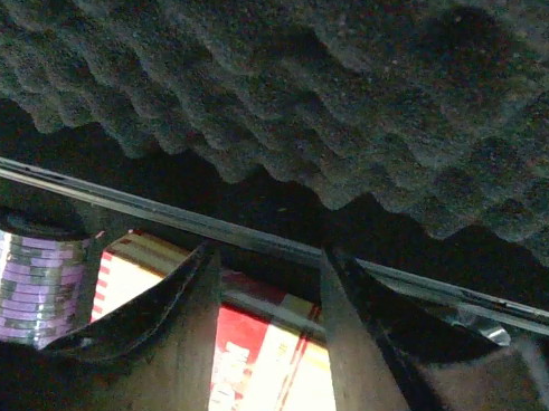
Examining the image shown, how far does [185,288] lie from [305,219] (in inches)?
2.44

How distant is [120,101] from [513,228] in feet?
0.363

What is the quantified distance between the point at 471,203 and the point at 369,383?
6.2cm

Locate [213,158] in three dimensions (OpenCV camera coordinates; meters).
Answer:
(-0.019, -0.015, 0.150)

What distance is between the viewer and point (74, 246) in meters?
0.169

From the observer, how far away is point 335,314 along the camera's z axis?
0.114 metres

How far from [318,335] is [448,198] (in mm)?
57

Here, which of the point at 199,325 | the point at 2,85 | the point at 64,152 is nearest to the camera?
the point at 199,325

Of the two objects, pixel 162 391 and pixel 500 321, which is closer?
pixel 162 391

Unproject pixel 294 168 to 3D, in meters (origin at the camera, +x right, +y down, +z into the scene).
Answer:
(0.006, -0.011, 0.137)

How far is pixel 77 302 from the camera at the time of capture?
0.179m

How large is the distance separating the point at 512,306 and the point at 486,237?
26 mm

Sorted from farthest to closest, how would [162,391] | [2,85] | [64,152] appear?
[64,152] > [2,85] > [162,391]

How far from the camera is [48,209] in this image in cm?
17.6

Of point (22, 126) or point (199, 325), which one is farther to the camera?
point (22, 126)

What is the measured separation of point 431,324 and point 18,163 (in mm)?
148

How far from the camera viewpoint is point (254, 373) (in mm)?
150

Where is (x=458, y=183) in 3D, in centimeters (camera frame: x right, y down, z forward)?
(4.4, -0.5, 11.6)

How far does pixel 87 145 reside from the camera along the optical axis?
16.1cm

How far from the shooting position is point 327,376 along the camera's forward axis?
0.476 ft

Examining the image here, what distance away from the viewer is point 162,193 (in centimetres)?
16.0

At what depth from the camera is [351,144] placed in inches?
3.89

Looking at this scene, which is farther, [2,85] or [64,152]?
[64,152]
